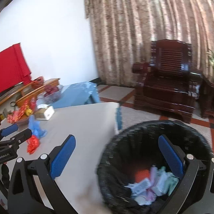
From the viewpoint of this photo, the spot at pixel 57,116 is 54 centimetres away.
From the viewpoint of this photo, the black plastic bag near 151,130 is 32 centimetres away.
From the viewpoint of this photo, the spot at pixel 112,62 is 212 centimetres away.
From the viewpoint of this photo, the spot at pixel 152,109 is 125 centimetres away.
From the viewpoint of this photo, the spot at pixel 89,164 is 26 centimetres away.
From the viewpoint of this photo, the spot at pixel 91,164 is 26 centimetres away.
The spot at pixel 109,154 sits 25 centimetres from the camera.
